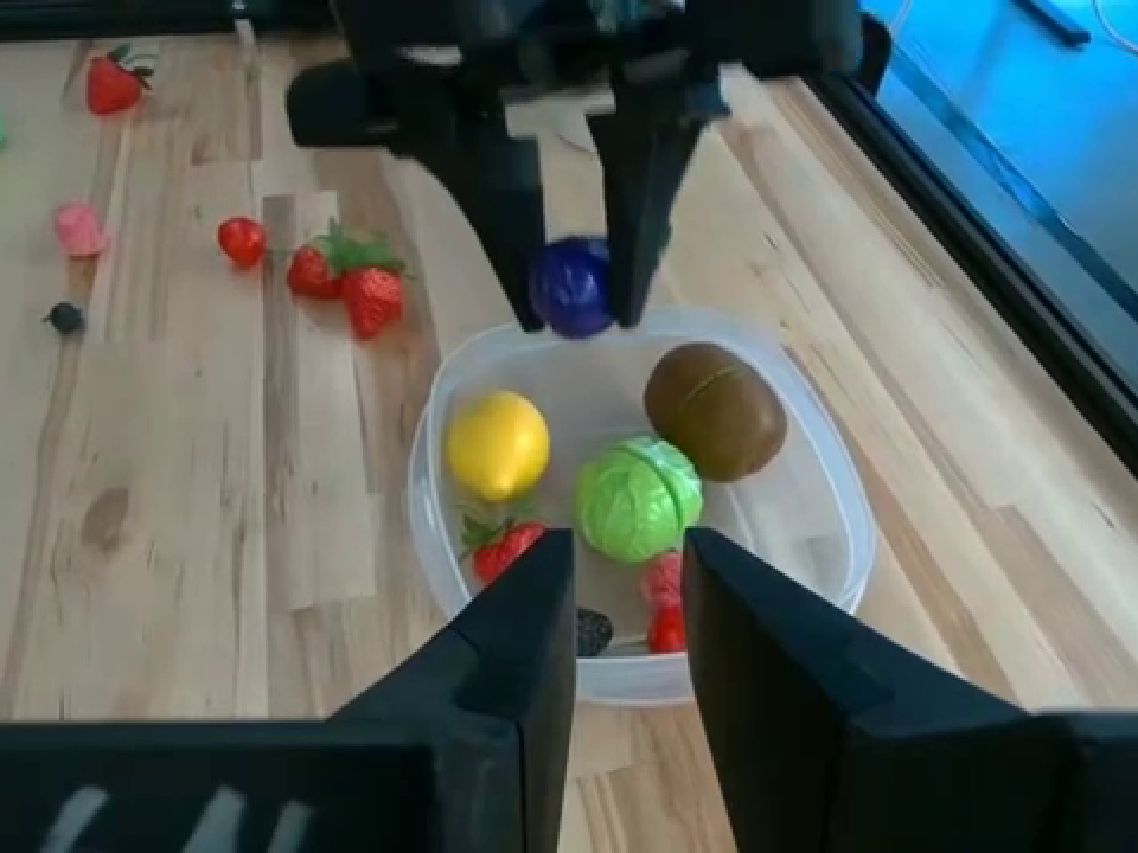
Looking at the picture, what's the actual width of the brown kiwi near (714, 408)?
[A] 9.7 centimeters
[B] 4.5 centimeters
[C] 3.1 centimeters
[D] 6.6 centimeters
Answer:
[B]
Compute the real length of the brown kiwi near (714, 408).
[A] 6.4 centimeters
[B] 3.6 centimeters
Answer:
[A]
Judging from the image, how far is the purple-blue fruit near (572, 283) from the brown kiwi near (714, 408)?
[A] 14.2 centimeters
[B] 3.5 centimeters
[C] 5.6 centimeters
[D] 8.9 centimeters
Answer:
[D]
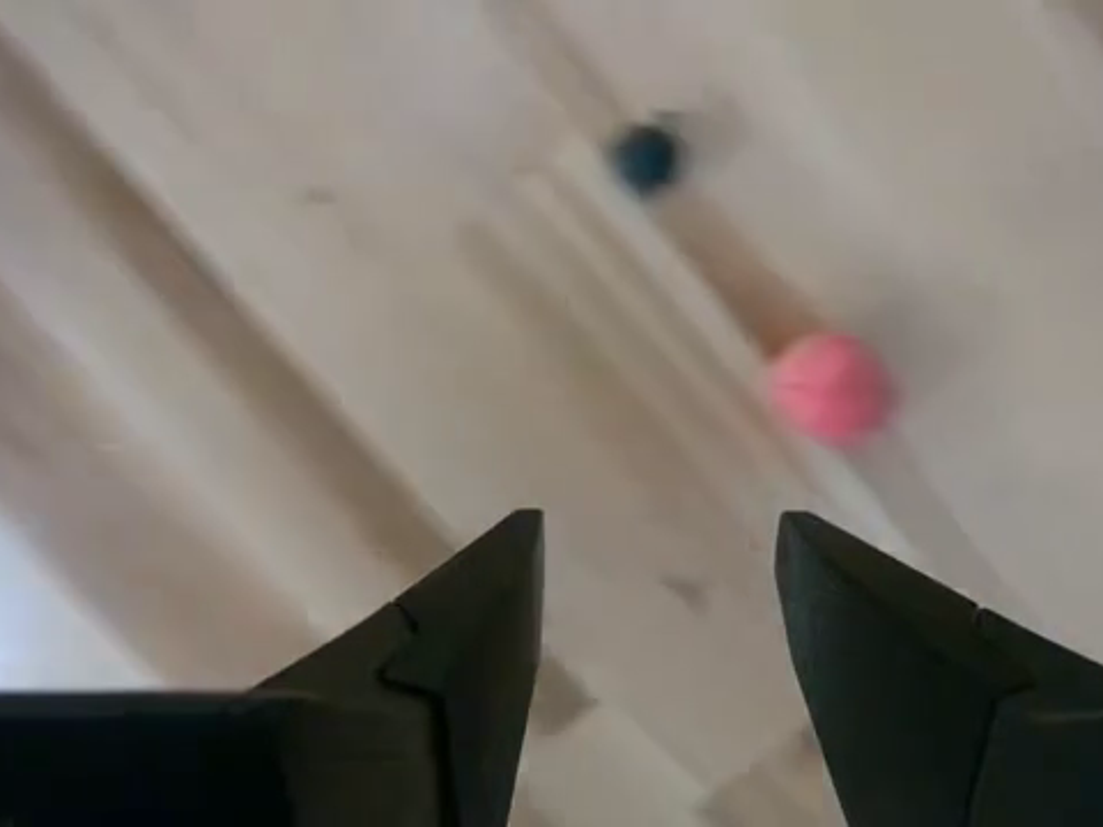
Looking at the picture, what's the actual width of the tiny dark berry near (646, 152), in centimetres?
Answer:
1.4 centimeters
